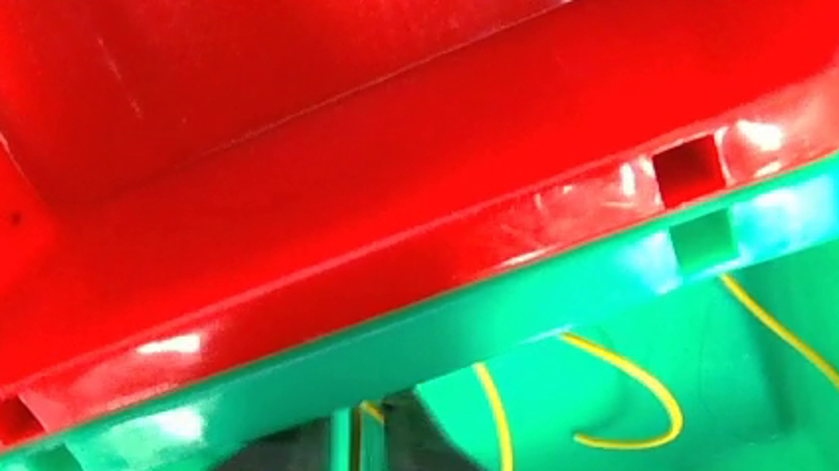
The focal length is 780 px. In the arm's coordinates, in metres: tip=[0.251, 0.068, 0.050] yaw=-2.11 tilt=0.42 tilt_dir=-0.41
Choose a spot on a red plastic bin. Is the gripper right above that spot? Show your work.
Red plastic bin: at (113, 115)
Going straight down, the gripper lands at: (366, 314)
Offset right in the picture: about -0.052 m
Offset up in the picture: about 0.046 m
Picture right, in the arm's axes = (cos(yaw), sin(yaw)) = (cos(-2.11), sin(-2.11)) = (-0.513, -0.858)
Picture up, in the arm's axes = (-sin(yaw), cos(yaw)) = (0.858, -0.513)
Move = offset right * picture right + offset up * picture up = -0.052 * (-0.513, -0.858) + 0.046 * (0.858, -0.513) = (0.066, 0.021) m
Goal = tip + move = (0.251, 0.068) + (0.066, 0.021) = (0.317, 0.089) m
Distance to move = sqrt(0.066^2 + 0.021^2) = 0.069 m
Lined up (within 0.02 m)? 0.069 >= 0.02, so no
